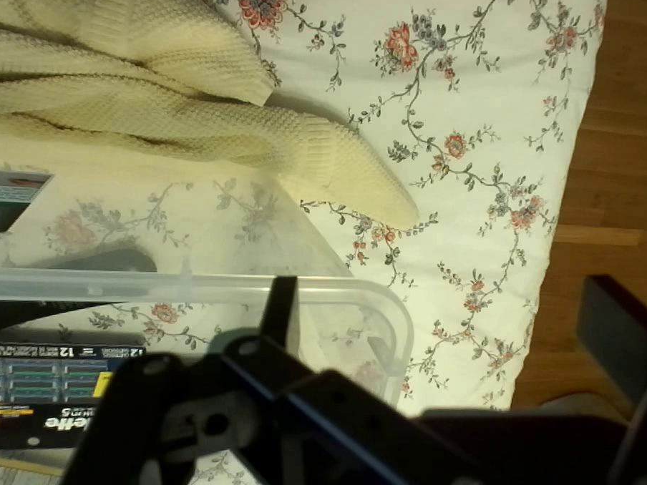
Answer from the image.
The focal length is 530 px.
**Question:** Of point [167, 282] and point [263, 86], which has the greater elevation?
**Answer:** point [167, 282]

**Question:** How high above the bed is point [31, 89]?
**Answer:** 51 millimetres

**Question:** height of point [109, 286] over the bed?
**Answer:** 265 millimetres

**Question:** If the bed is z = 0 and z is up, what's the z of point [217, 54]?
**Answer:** 35 millimetres

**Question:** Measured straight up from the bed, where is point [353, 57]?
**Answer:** 0 millimetres

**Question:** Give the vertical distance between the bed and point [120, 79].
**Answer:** 48 millimetres

